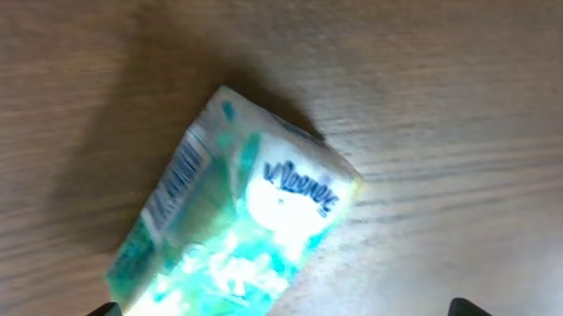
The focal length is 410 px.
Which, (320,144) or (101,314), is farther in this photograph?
(320,144)

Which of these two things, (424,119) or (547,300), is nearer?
(424,119)

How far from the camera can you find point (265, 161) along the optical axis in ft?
0.334

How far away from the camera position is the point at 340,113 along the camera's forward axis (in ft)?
0.471

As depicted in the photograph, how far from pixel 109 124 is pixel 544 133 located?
7.41 inches

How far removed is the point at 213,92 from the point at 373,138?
6.4cm

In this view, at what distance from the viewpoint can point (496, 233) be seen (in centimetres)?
22.1

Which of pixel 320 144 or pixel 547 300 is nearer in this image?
pixel 320 144

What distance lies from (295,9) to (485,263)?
19.3 centimetres

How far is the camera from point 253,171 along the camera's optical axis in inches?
4.00

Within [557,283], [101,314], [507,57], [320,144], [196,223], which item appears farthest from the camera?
[557,283]

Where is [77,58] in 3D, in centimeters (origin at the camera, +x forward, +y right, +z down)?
(10.6, -5.2, -2.5)

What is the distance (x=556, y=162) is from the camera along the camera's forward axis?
0.681ft

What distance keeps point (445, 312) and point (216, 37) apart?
0.725 ft

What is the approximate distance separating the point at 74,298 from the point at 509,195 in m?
0.203

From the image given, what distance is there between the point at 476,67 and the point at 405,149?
40 mm

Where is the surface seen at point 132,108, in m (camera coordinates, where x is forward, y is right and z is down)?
(0.117, -0.042, -0.014)

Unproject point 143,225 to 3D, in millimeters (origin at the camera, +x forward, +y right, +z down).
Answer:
(125, -42, 21)

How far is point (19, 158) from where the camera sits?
0.370ft

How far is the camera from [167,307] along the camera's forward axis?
11.5 centimetres

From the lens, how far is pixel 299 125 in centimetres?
14.0

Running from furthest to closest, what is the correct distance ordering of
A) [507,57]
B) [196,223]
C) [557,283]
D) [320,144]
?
[557,283] > [507,57] > [320,144] > [196,223]

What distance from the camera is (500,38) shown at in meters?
0.152
